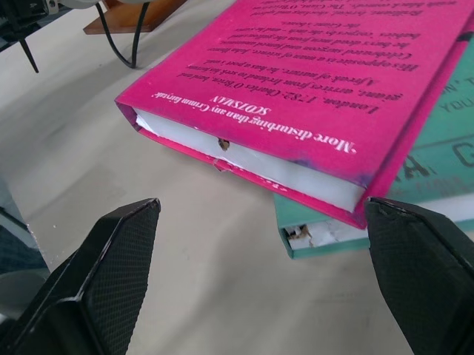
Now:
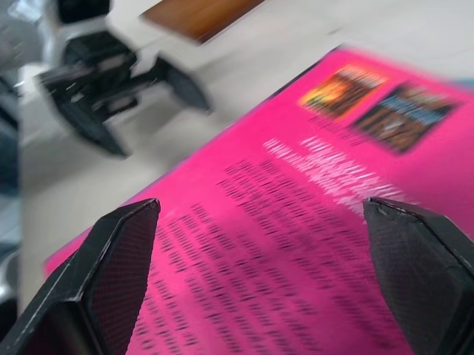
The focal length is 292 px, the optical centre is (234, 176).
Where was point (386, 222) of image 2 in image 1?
on the gripper
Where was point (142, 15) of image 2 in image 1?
[86, 31]
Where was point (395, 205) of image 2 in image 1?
on the gripper
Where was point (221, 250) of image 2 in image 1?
[250, 61]
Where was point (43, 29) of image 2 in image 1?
out of view
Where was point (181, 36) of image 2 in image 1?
[131, 31]
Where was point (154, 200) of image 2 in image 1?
on the gripper
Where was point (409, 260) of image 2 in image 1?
on the gripper
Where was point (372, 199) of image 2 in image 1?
on the gripper
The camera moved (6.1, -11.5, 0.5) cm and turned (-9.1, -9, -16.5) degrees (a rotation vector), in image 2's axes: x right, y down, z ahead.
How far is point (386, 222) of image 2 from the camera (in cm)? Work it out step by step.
In image 1: it moves with the camera, so can't triangulate
Depth by eye ≈ 8.3 cm
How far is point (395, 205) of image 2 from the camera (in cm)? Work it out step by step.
In image 1: it moves with the camera, so can't triangulate
Depth by eye ≈ 8.2 cm
